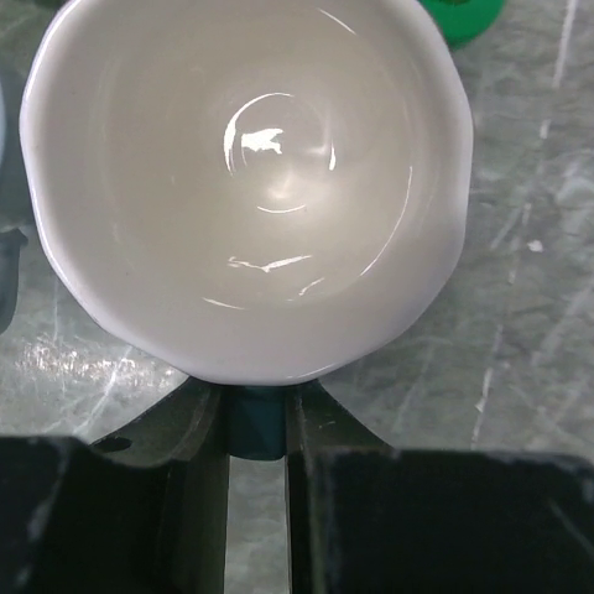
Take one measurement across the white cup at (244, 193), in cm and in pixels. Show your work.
Real size ≈ 8.3 cm
Endpoints: (32, 193), (467, 193)
Size in the image = 467 - 32 = 435 px
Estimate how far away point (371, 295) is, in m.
0.102
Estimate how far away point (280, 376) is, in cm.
10.3
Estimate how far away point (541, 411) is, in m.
0.249
